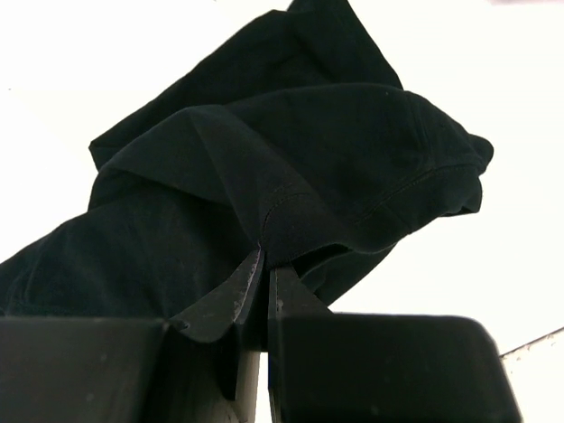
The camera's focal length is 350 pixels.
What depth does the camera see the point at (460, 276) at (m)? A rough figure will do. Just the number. 0.38
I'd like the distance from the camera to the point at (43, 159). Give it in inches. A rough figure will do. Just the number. 12
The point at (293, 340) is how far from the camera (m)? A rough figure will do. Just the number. 0.04
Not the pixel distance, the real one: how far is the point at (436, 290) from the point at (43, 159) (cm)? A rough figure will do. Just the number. 40
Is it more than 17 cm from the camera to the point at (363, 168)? yes
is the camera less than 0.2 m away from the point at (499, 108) no
